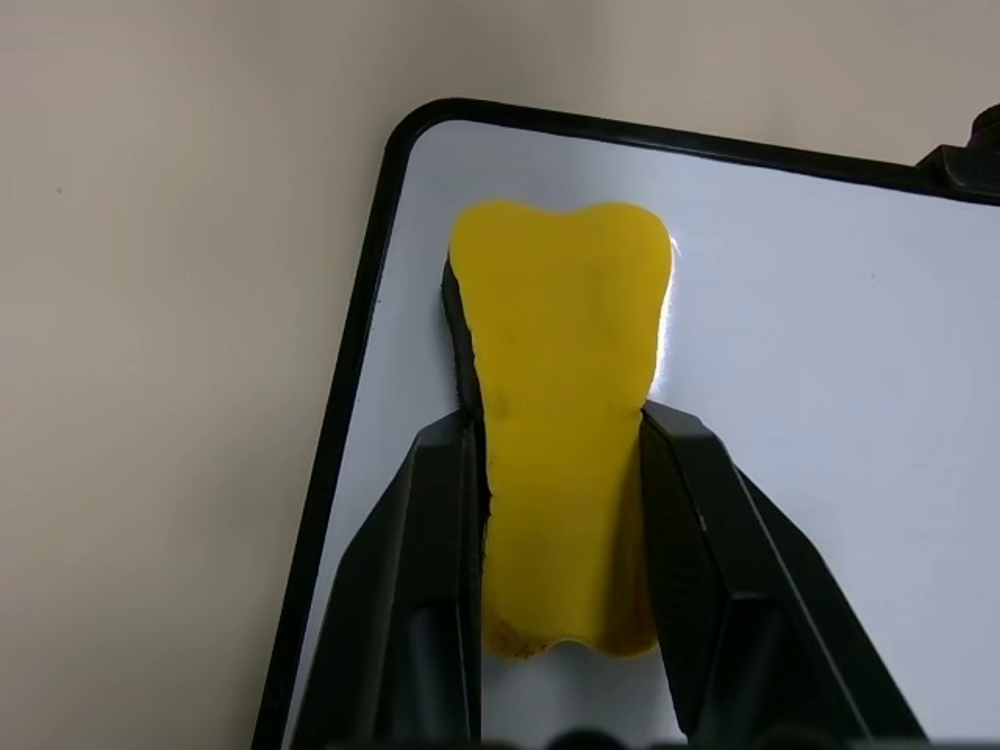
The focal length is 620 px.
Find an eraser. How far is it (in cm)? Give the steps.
Pixel: (561, 375)
Edge pixels: (560, 213), (560, 642)
Size in the image = 642 - 213 = 429 px
Actual size ≈ 6.6 cm
Distance from the camera = focal length * actual size / size in the image = 620 * 6.6 / 429 = 9.5 cm
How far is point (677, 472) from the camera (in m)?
0.076
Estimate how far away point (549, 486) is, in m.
0.090
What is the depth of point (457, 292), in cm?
9.8
